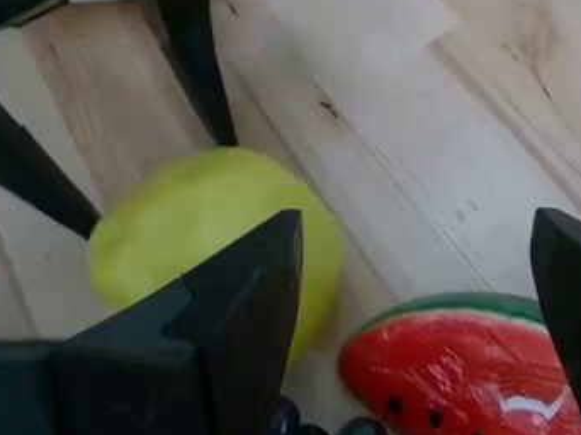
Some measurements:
Is the gripper lined up with the yellow-green fruit at (219, 189) to within 3.9 cm? Answer yes or no.

no

How much left-right adjustment before the fingers are lined up with the watermelon slice at (451, 367)?

1.4 cm right

Determine how far the end effector tips are from the green rind at (495, 305).

7.4 cm

what's the forward distance to the watermelon slice at (451, 367) from the fingertips along the tool axis

4.0 cm

